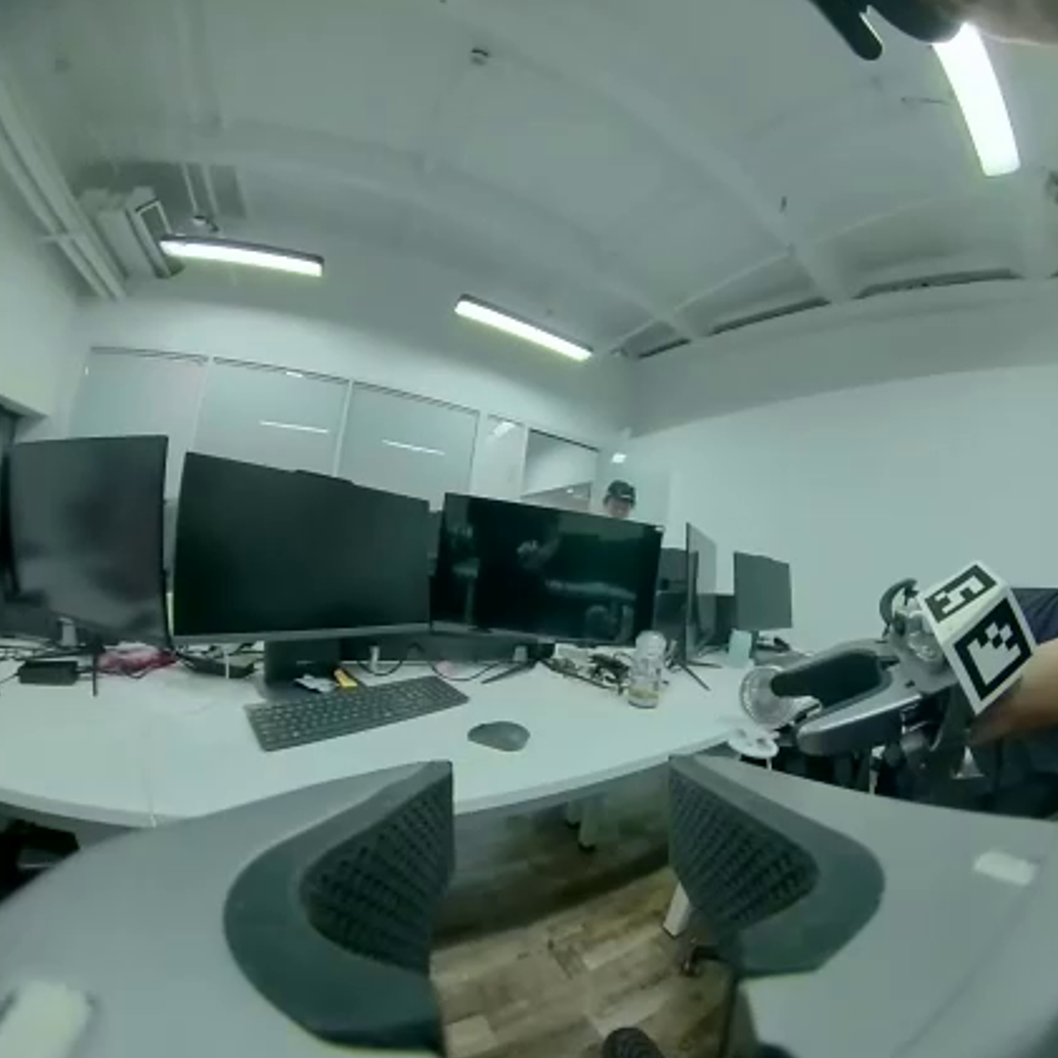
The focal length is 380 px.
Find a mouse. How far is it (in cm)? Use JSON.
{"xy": [503, 737], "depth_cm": 62.5}
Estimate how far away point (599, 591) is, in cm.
105.1
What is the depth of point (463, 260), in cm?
276.1
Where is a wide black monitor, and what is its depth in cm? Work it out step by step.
Position in the image: (526, 571)
Edge pixels: (439, 558), (653, 588)
Apparent size = √((653 - 439)² + (588 - 558)²) = 216 px
Actual size ≈ 60.2 cm
Depth = focal length · actual size / apparent size = 380 · 60.2 / 216 = 105.9 cm
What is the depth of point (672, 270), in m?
2.70
